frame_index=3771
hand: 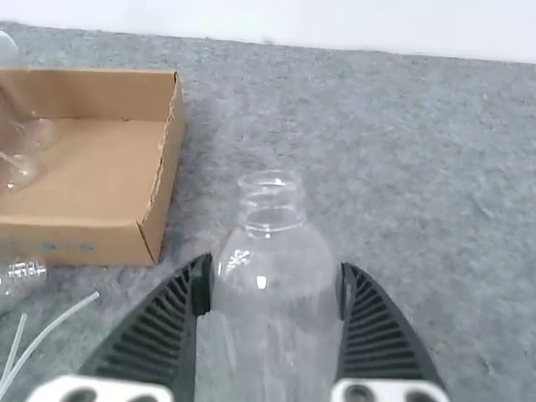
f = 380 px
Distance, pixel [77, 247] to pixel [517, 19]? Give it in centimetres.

46.6 centimetres

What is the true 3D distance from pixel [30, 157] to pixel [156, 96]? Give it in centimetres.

12.3 centimetres

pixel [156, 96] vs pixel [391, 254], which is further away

pixel [156, 96]

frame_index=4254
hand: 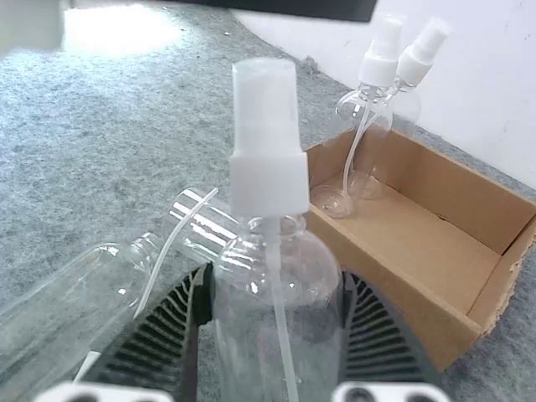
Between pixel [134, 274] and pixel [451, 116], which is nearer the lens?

pixel [134, 274]

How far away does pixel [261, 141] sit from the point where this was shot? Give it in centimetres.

10.4 centimetres

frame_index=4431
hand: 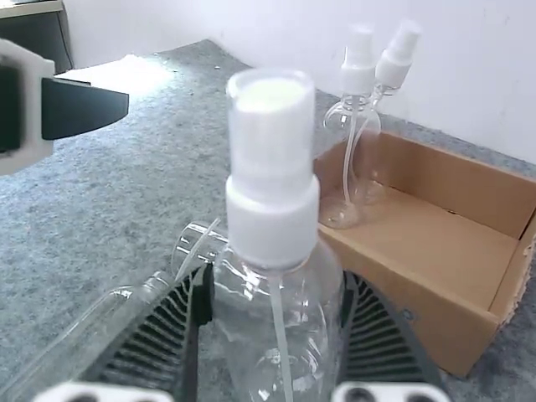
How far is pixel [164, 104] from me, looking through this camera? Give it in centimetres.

52.4 centimetres

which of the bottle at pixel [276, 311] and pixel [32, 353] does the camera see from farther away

pixel [32, 353]

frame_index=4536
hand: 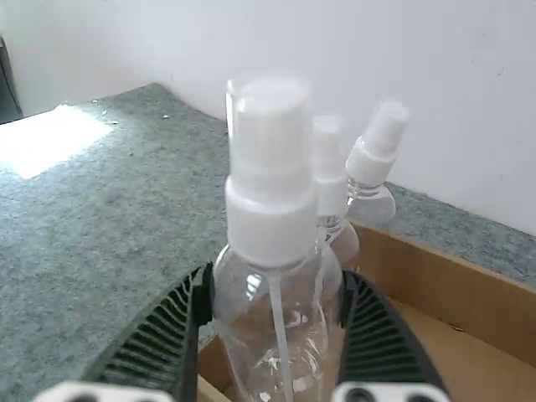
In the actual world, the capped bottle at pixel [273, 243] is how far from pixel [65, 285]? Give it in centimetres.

27.5 centimetres

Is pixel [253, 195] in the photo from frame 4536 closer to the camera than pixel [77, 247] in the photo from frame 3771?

yes

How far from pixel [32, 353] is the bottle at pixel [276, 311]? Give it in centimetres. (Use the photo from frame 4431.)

20.0 centimetres

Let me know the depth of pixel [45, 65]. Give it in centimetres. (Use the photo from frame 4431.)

15.4 centimetres

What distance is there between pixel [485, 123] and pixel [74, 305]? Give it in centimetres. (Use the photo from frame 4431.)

46.0 centimetres

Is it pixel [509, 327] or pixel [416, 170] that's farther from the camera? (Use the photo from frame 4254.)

pixel [416, 170]

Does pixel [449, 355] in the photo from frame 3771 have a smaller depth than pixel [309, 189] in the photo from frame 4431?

no

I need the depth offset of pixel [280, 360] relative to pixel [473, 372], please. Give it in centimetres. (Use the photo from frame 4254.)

-11.1 centimetres

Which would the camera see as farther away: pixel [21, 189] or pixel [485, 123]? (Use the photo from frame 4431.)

pixel [485, 123]

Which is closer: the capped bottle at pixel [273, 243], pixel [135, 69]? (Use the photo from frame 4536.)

the capped bottle at pixel [273, 243]

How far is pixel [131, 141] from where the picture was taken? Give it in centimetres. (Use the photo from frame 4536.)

51.6 centimetres

